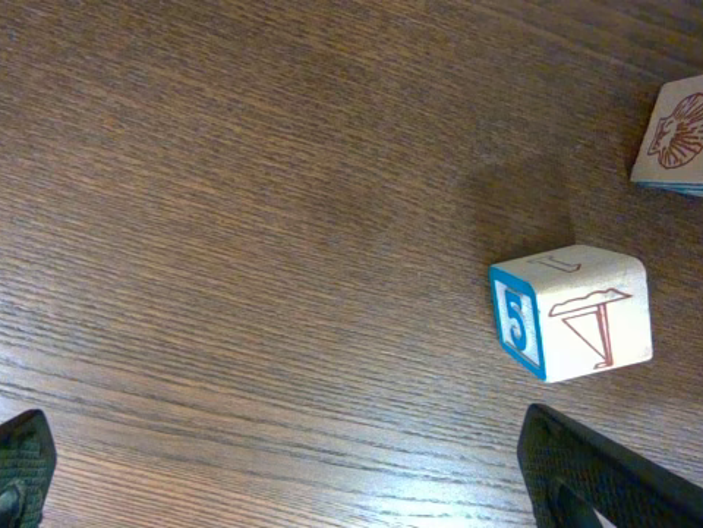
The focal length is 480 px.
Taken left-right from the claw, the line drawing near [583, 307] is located 81 millimeters to the right.
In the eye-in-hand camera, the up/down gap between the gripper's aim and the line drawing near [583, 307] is 5 millimeters up.
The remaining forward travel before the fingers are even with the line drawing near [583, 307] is 40 millimeters.
